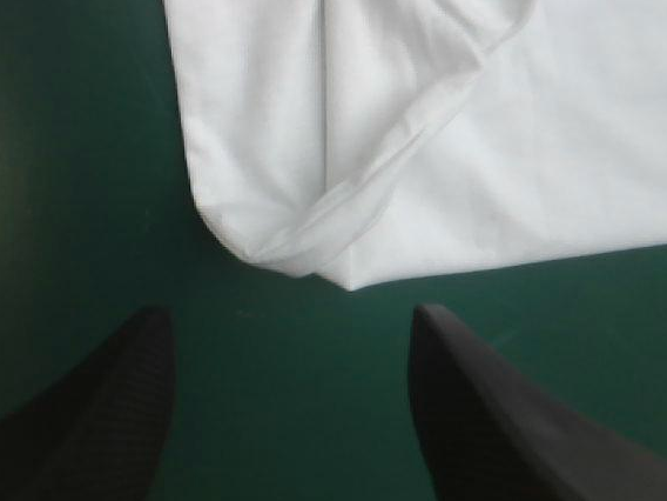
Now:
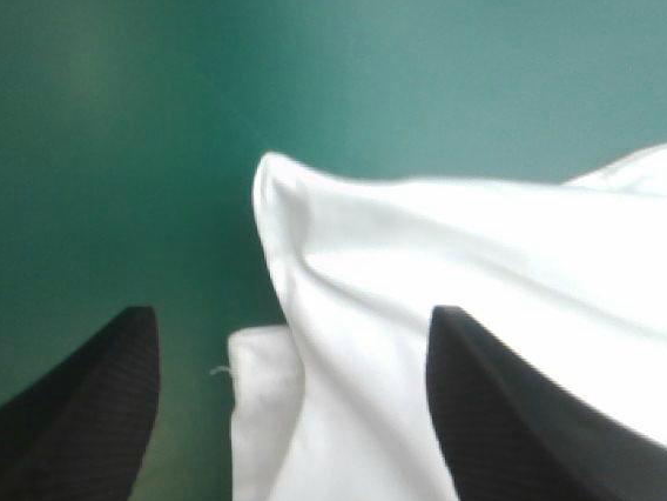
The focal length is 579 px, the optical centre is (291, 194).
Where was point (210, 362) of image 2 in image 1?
out of view
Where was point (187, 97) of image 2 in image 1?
out of view
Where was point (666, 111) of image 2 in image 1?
out of view
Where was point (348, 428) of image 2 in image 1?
out of view
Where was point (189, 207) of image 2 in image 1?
out of view
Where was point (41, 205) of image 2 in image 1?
out of view
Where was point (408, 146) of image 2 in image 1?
out of view
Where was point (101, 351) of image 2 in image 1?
on the gripper
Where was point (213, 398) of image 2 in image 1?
out of view
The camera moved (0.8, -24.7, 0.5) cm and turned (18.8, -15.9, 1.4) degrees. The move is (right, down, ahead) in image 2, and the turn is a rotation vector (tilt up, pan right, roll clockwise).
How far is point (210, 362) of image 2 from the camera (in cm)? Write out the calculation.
Same point in image 1: out of view, so can't triangulate
Depth ≈ 22.4 cm
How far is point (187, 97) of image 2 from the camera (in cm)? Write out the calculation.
Same point in image 1: out of view, so can't triangulate
Depth ≈ 23.7 cm
